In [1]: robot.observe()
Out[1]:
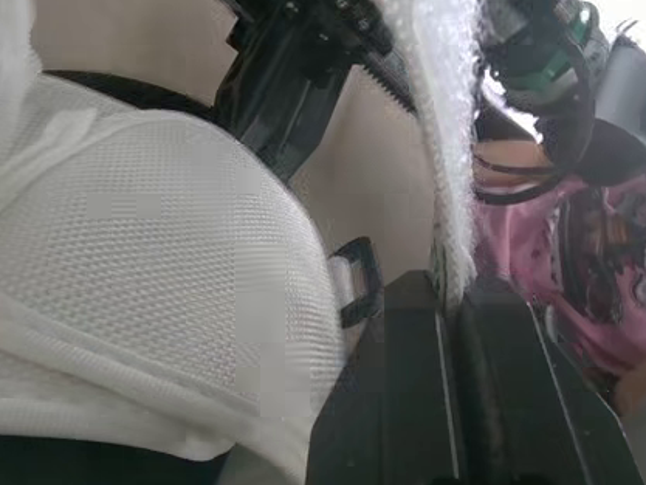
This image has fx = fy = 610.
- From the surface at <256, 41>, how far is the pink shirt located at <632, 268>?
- approximately 30.8 inches
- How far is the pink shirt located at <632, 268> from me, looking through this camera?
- approximately 32.5 inches
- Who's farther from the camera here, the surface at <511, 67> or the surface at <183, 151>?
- the surface at <511, 67>
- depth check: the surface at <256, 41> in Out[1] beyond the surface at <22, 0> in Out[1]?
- yes
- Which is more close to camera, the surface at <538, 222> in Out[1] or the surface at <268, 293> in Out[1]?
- the surface at <268, 293> in Out[1]
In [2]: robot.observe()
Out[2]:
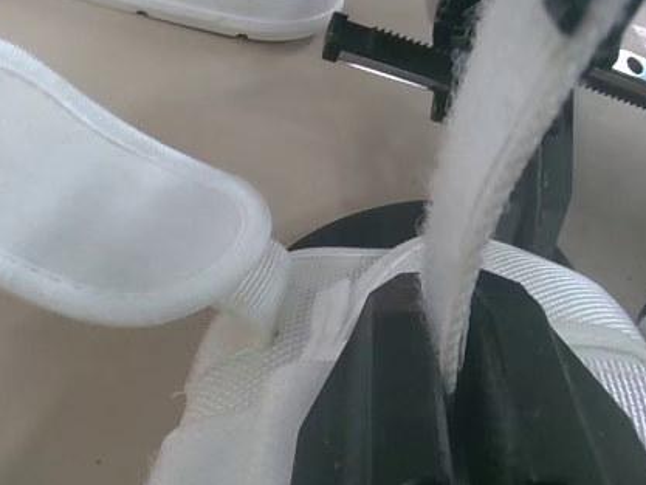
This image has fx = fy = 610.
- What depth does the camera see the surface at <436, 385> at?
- approximately 2.5 inches
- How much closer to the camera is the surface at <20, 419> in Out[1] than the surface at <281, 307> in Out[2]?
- 0.9 inches
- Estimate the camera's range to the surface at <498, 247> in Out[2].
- approximately 5.1 inches
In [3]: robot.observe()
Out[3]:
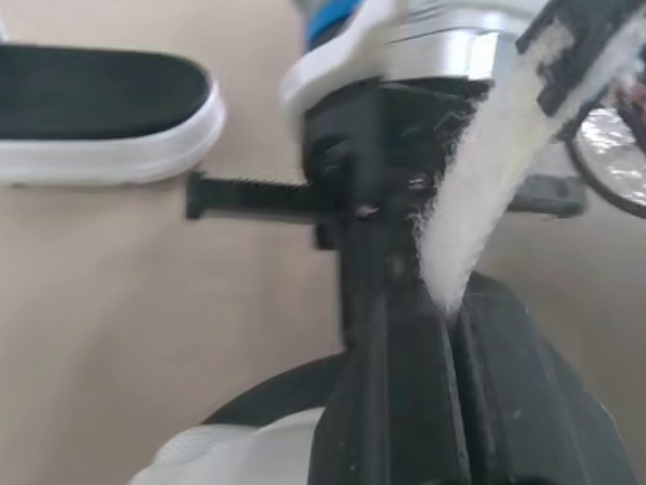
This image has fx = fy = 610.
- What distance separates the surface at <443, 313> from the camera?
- approximately 2.8 inches
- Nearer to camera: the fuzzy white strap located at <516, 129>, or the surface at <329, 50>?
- the fuzzy white strap located at <516, 129>
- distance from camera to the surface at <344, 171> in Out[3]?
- approximately 6.8 inches
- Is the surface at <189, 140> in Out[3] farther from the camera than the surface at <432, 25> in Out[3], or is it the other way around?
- the surface at <189, 140> in Out[3]
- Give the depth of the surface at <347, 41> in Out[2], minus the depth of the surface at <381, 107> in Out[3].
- 1.4 inches
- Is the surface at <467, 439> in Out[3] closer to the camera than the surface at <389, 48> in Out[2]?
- yes
